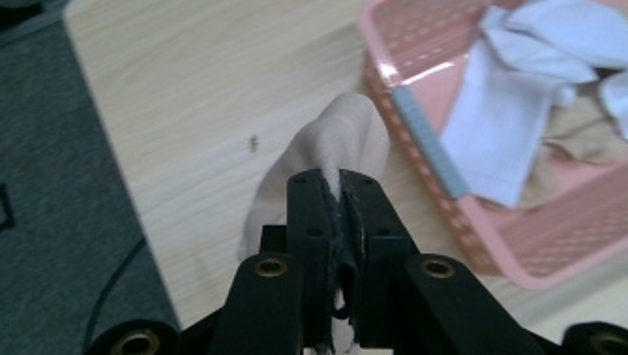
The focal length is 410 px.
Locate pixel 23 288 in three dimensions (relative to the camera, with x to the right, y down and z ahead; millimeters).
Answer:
(-689, 262, 920)

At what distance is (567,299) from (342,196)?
0.282 metres

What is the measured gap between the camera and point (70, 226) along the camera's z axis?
37.61 inches

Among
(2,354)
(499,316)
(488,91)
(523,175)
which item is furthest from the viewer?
(2,354)

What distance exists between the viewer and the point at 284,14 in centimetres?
37.6

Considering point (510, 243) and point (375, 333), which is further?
point (510, 243)

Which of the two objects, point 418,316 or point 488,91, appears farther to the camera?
point 488,91

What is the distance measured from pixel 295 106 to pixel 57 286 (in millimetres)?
878

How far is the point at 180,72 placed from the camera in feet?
1.188

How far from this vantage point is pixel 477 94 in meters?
0.344

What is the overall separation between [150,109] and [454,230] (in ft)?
0.894

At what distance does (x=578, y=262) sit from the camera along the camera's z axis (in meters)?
0.238

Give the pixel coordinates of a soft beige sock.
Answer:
(338, 138)

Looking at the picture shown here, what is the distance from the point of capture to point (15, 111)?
1.038 metres

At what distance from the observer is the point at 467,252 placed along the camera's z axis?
1.018 feet

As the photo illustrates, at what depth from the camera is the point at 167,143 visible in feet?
1.131

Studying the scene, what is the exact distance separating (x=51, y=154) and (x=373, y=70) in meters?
0.989

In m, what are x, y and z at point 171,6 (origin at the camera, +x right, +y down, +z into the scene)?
(-0.135, -0.162, 0.380)
